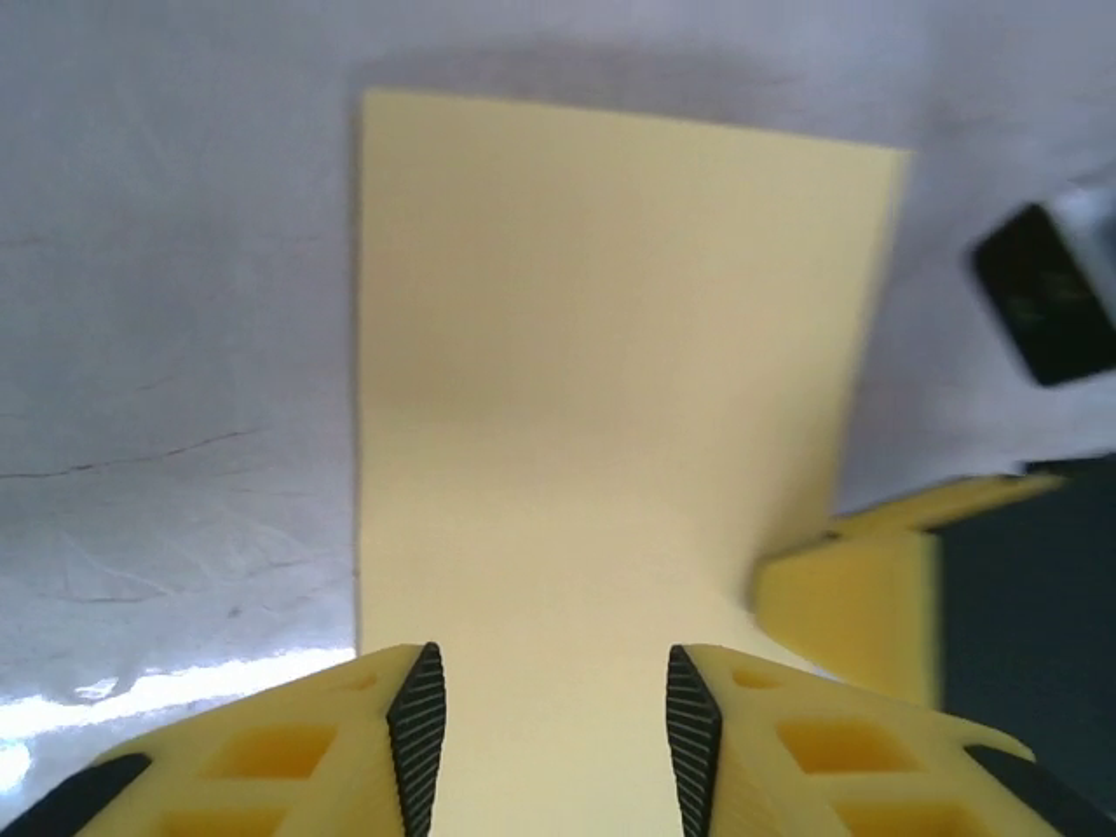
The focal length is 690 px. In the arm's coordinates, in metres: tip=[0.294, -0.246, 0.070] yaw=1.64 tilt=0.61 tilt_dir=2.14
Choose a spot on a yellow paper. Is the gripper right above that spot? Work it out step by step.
Yellow paper: pixel (618, 306)
Spot straight below the gripper: (410, 556)
Error right in the image ~ 0.049 m
Error up in the image ~ 0.049 m
Image right, in the arm's axes = (cos(yaw), sin(yaw)) = (cos(1.64), sin(1.64)) = (-0.069, 0.998)
Image up, in the arm's axes = (-sin(yaw), cos(yaw)) = (-0.998, -0.069)
Move = error right * image right + error up * image up = 0.049 * (-0.069, 0.998) + 0.049 * (-0.998, -0.069) = (-0.052, 0.046) m
New position = tip + move = (0.294, -0.246) + (-0.052, 0.046) = (0.242, -0.200) m
Distance to move = sqrt((-0.052)**2 + 0.046**2) = 0.069 m
Lined up (within 0.02 m)? 0.069 >= 0.02, so no
